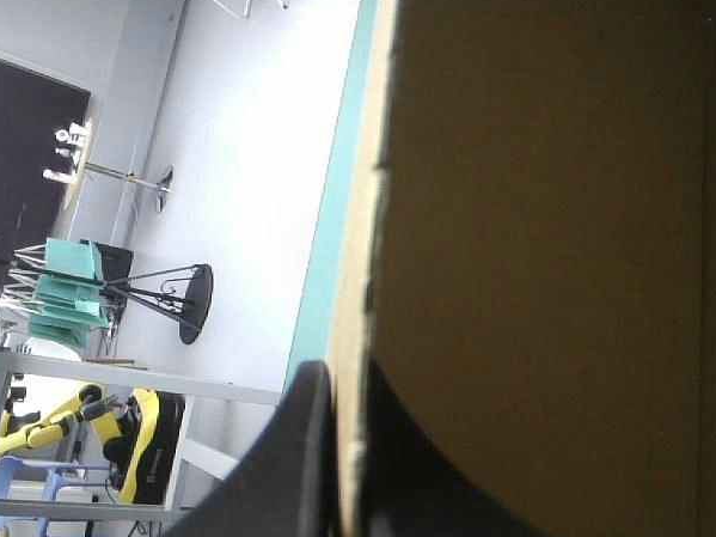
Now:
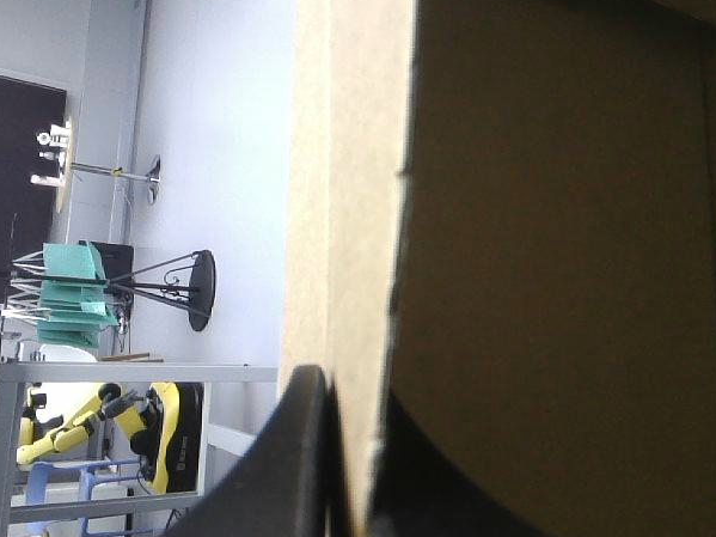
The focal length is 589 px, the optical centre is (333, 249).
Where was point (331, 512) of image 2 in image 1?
on the gripper
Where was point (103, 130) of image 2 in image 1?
[121, 135]
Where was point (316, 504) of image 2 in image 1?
on the gripper
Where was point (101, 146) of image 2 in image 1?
[116, 150]
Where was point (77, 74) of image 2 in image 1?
[103, 78]
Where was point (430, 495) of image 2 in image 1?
on the gripper
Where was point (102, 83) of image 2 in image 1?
[126, 89]
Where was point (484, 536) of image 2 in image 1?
on the gripper
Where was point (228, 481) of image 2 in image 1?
on the gripper
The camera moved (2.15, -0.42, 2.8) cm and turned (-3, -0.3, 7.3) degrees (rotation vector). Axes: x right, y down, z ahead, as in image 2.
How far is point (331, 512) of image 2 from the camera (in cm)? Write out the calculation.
In image 1: it moves with the camera, so can't triangulate
Depth by eye ≈ 8.9 cm
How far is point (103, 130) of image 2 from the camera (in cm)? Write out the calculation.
In image 1: (121, 135)
Lens distortion: small
With the camera's turn undone = (121, 135) rotated by (3, 0.3, -7.3) degrees = (107, 131)
Shift in x = 107 - 103 = 4 px, too small to triangulate
Depth by eye ≈ 419.3 cm
